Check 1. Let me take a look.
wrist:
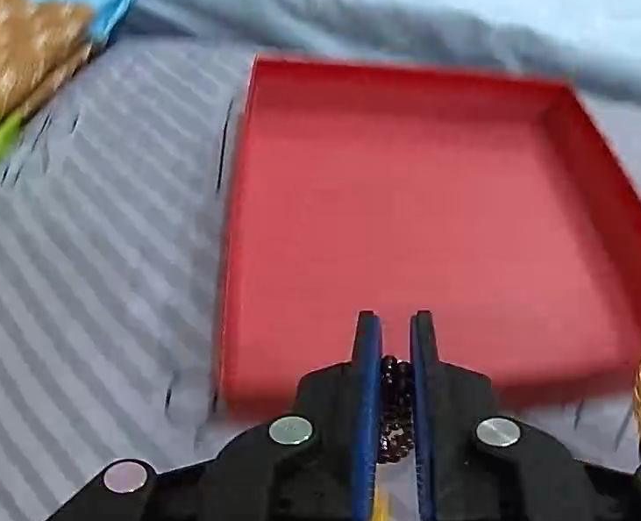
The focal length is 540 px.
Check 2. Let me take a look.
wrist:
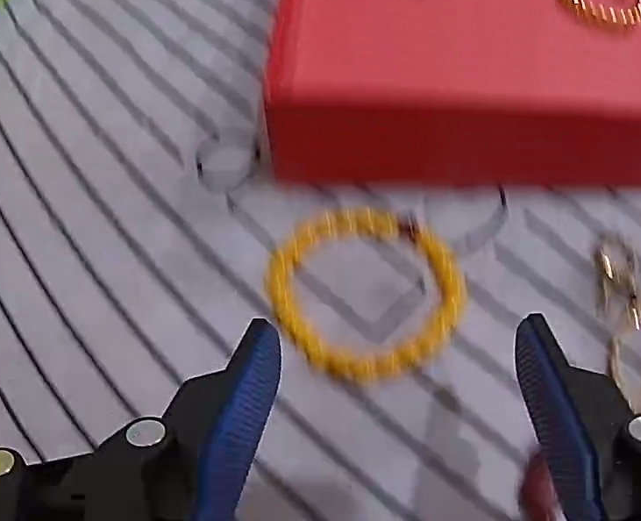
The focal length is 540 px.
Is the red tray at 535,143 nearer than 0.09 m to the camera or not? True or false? false
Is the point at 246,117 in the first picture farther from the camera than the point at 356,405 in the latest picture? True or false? true
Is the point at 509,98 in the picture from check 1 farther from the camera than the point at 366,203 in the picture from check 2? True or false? true
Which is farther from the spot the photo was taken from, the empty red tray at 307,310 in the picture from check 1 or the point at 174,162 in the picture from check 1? the point at 174,162 in the picture from check 1
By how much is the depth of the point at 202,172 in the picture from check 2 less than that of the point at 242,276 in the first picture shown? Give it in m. 0.087 m
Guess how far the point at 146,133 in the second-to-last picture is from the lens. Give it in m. 0.365 m
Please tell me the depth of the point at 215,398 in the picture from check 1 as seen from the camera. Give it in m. 0.254 m
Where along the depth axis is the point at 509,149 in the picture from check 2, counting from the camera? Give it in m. 0.174 m
